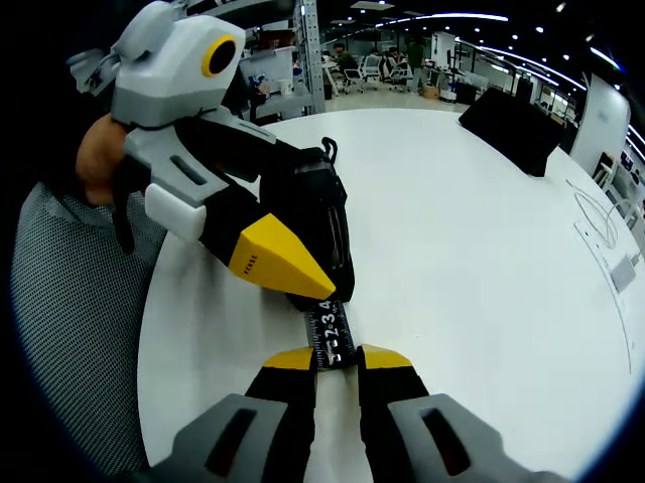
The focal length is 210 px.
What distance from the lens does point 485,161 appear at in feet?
0.853

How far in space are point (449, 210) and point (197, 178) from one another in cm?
21.6

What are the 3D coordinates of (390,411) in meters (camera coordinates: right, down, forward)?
(0.019, 0.051, 0.050)

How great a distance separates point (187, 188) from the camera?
0.078m

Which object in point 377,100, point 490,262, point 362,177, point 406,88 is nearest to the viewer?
point 490,262

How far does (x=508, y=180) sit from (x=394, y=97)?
4.206m

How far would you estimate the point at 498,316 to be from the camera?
0.120 metres

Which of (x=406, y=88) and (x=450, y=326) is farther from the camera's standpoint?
(x=406, y=88)

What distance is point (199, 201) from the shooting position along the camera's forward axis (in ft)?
0.256

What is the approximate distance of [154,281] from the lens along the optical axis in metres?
0.169

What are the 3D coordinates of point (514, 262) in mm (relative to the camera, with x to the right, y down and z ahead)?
(173, 14, 147)

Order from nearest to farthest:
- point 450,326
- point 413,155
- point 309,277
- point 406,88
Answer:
point 309,277 < point 450,326 < point 413,155 < point 406,88

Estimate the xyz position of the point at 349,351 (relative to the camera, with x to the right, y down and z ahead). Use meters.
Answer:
(0.010, 0.059, 0.110)

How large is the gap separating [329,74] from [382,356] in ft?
15.028

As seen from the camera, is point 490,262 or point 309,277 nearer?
point 309,277

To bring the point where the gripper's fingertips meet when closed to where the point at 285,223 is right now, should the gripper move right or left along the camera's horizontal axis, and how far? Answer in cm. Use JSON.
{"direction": "left", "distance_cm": 2.7}

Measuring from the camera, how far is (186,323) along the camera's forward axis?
0.139 metres

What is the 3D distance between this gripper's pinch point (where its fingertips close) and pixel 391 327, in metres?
0.037

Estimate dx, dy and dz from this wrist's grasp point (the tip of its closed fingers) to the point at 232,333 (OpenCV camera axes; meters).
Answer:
(-0.075, 0.001, 0.009)

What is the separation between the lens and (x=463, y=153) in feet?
0.895

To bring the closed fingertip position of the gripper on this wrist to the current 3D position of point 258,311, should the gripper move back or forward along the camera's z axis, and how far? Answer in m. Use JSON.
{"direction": "forward", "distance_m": 0.019}

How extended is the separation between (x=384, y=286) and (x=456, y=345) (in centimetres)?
6.9

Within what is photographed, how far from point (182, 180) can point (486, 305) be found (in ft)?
0.684

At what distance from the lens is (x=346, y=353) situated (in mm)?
110

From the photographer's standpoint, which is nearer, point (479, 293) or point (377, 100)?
point (479, 293)

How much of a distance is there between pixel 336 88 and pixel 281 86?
347.6 cm

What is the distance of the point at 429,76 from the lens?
3.196 meters
